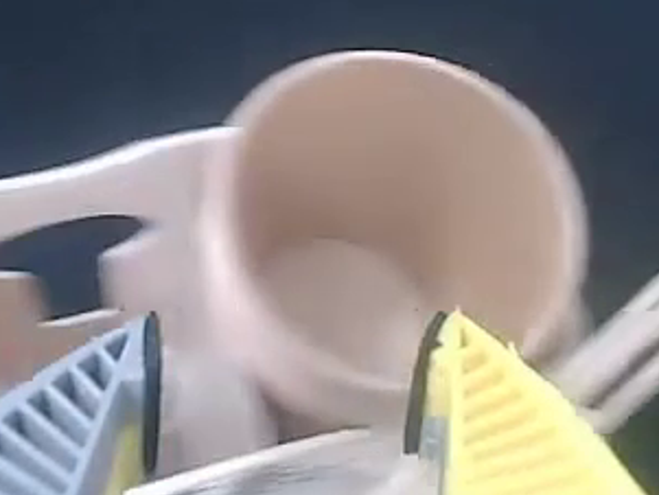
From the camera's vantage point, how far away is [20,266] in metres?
0.384

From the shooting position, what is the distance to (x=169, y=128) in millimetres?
412

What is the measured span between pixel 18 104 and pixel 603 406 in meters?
0.263

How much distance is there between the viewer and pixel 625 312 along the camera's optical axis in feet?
1.358

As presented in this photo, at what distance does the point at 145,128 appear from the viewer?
410 mm

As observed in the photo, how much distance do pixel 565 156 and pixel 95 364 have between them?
13.66 inches

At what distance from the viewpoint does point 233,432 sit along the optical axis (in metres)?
0.353

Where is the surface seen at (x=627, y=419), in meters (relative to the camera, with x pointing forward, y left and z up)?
(0.400, -0.113, -0.065)

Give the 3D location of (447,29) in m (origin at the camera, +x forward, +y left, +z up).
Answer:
(0.447, -0.053, 0.098)

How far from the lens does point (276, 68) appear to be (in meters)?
0.429

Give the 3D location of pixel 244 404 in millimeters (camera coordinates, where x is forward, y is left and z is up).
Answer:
(354, 30, -55)

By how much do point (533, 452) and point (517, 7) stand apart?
0.381m

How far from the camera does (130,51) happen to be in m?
0.420

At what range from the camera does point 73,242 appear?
39.1 cm

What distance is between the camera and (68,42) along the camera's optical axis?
0.417m
